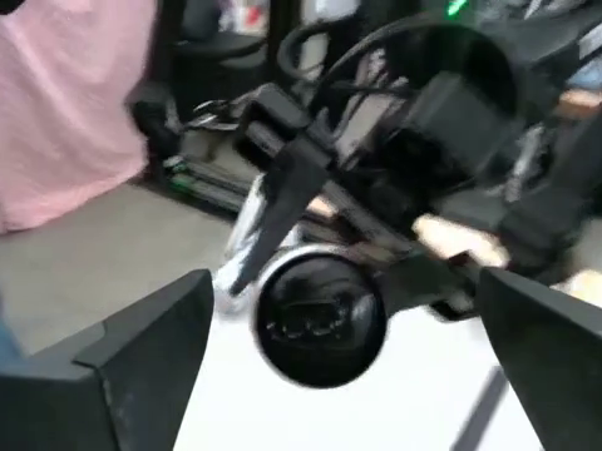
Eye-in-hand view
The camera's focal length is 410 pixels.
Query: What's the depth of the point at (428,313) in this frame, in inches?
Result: 21.4 in
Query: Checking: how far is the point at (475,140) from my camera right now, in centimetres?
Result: 19.3 cm
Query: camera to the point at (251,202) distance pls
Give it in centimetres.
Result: 59.2 cm
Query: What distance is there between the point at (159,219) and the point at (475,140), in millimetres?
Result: 1962 mm
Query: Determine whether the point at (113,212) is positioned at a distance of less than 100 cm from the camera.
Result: no
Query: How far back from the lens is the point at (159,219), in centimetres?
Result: 199.7 cm
